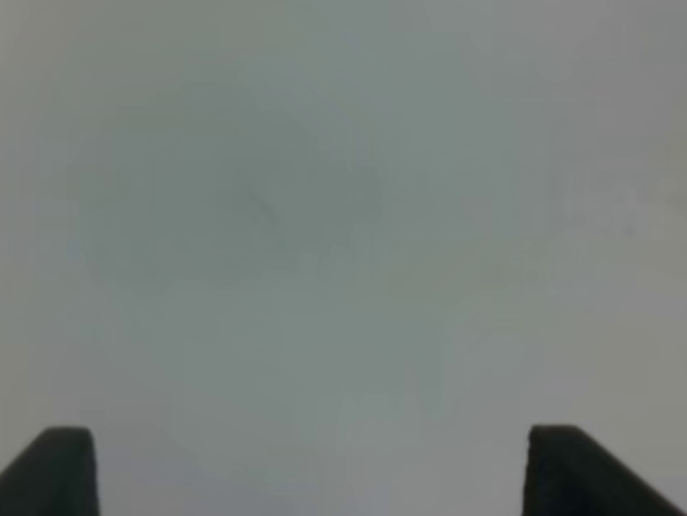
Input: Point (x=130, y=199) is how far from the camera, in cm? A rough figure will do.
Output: 43 cm.
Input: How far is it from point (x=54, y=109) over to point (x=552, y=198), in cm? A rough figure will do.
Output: 23 cm.
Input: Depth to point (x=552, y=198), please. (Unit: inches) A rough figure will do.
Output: 18 in.
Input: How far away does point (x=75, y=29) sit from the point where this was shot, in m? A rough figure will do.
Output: 0.48 m.
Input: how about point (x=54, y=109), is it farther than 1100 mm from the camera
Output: No.
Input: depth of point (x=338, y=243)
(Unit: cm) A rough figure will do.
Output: 43 cm.
